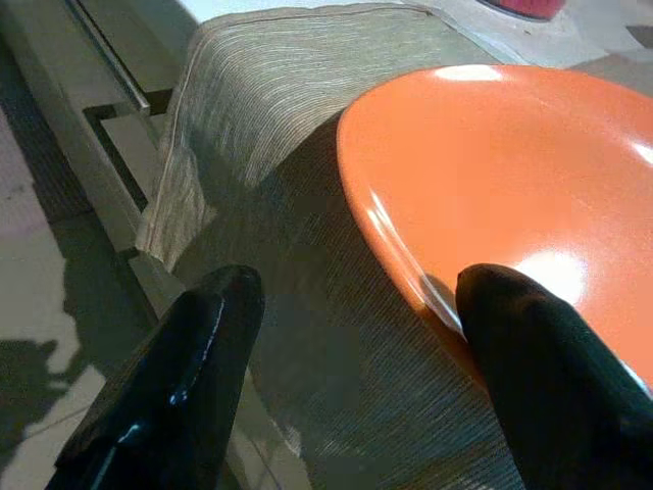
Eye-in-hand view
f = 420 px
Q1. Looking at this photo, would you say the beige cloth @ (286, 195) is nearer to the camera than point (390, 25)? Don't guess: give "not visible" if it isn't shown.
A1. Yes

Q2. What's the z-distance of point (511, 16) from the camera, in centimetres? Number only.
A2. 34.4

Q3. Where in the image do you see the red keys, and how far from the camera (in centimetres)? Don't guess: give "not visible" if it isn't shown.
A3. not visible

